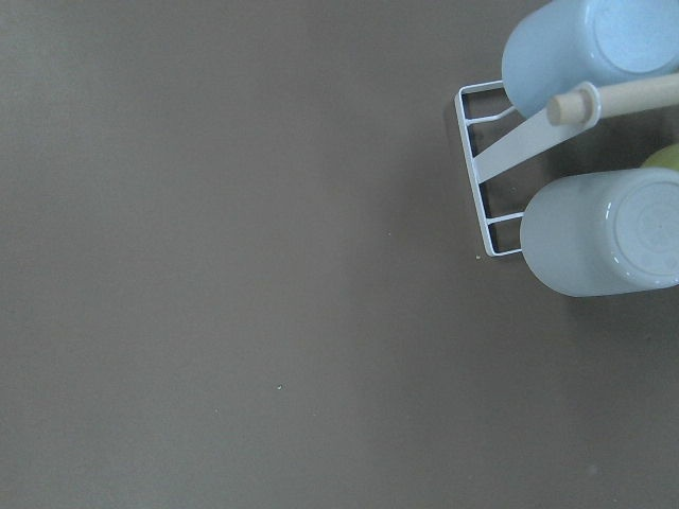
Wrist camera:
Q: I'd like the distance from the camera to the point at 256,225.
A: 38.0 cm.
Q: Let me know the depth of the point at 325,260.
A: 38.1 cm.
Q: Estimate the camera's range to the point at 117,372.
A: 37.5 cm.
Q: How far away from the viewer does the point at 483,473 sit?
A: 38.0 cm.
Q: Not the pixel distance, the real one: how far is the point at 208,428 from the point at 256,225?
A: 16.0 cm.
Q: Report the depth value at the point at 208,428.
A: 37.6 cm.
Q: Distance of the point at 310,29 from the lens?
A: 38.4 cm.
